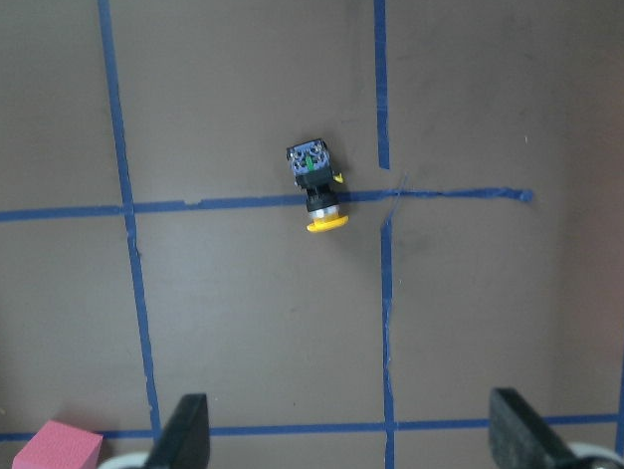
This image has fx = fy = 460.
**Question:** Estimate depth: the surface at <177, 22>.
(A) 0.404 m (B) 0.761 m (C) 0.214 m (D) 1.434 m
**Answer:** A

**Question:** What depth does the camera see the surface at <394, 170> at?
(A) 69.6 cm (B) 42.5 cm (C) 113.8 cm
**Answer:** B

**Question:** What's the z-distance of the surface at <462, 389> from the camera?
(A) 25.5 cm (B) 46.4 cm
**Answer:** B

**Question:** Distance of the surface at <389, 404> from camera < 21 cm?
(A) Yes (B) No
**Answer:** B

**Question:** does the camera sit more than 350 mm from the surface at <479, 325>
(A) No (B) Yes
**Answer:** B

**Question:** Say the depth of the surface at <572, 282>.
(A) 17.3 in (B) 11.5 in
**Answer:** A

